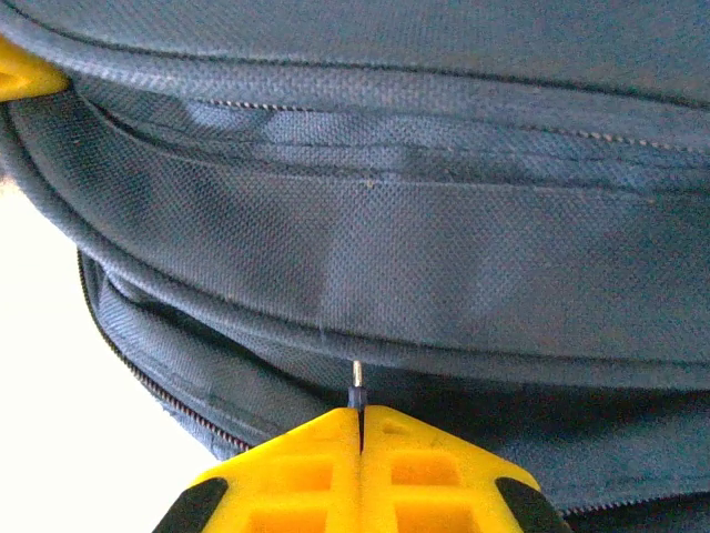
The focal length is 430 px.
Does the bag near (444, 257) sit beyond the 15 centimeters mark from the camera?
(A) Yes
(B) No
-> B
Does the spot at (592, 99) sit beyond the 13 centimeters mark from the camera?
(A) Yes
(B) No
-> B
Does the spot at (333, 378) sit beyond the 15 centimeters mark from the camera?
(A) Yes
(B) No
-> B
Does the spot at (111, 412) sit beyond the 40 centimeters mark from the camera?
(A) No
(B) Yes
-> A
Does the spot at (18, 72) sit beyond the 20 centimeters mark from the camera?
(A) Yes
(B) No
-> B
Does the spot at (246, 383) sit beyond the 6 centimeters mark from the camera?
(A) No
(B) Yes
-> B
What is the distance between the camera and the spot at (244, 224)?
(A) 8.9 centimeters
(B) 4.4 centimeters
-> A
